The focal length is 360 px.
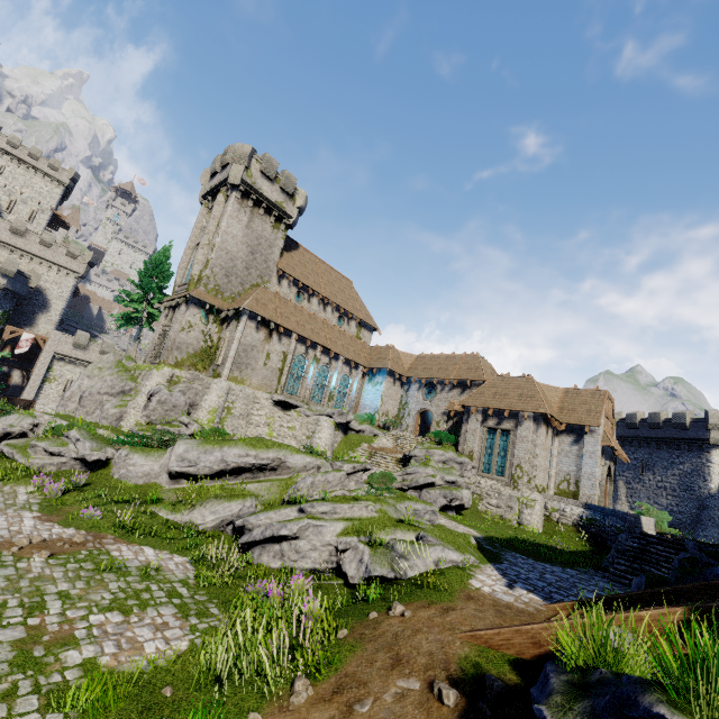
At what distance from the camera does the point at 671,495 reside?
37.7 meters

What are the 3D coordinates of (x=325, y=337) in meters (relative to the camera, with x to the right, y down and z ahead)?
(-3.32, -2.12, 34.78)

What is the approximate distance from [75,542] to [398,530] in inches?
393

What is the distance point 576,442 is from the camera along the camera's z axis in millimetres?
26328

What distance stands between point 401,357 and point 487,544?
2608 centimetres

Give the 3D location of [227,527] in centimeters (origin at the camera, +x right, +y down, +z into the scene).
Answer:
(-543, 691, 1478)

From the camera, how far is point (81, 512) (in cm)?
1288

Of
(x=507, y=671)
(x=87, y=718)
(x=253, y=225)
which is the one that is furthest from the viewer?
(x=253, y=225)

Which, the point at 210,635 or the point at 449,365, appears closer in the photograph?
the point at 210,635

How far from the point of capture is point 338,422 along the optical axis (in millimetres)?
28672

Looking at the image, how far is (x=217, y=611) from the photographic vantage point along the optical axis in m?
8.81

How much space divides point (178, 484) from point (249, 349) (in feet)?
45.2

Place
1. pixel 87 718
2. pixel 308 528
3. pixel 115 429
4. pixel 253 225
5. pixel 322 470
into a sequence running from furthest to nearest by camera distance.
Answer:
pixel 253 225, pixel 115 429, pixel 322 470, pixel 308 528, pixel 87 718

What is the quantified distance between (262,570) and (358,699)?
6501mm

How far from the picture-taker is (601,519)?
2114 cm

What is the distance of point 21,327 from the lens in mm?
47469

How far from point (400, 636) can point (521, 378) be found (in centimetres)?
2532

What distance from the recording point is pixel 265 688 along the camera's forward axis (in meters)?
5.93

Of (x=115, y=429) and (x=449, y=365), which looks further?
(x=449, y=365)

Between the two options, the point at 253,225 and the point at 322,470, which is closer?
the point at 322,470

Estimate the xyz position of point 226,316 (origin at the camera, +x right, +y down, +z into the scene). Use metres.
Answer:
(-11.23, -3.65, 30.33)

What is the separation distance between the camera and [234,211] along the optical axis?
102 feet

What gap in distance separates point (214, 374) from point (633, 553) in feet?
89.0
